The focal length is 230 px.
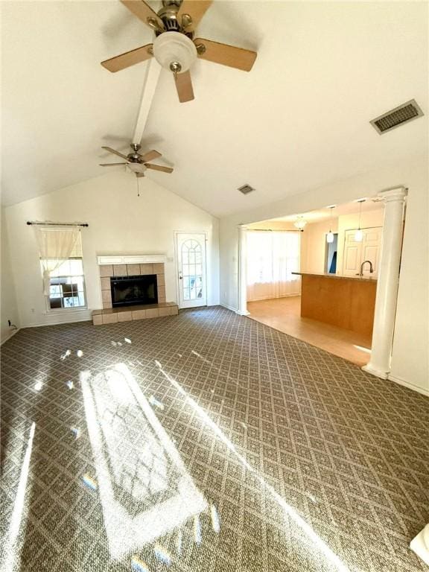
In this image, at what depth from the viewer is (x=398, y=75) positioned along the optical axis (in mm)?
1841

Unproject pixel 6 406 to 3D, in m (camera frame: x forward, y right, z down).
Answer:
(2.38, -2.13, 1.23)

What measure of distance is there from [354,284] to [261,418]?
343cm

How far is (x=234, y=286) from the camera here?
599 cm

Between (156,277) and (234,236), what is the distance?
2245mm

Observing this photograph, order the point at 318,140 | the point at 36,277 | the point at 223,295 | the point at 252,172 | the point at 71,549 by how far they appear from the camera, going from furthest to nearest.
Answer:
the point at 223,295 > the point at 36,277 > the point at 252,172 > the point at 318,140 > the point at 71,549

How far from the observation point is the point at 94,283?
17.6 ft

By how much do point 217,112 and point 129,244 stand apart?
3.71 m

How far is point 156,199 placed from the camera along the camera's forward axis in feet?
18.7

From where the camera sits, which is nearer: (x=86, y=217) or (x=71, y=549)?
(x=71, y=549)

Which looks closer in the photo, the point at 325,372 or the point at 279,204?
the point at 325,372

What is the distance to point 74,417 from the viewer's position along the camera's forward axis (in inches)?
87.4

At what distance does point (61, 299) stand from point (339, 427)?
5.57m

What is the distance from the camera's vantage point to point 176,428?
208 centimetres

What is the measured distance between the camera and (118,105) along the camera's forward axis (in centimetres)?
272

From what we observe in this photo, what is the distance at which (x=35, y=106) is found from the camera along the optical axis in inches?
90.5

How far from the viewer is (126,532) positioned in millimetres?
1295

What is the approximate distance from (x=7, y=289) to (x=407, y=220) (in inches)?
252

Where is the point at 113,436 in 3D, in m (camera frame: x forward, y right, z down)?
(1.99, -0.86, 1.29)

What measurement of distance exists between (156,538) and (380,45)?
3.51m

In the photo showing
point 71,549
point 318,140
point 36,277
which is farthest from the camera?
point 36,277

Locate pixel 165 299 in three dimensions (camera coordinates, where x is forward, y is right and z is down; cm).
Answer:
(612, -128, 36)
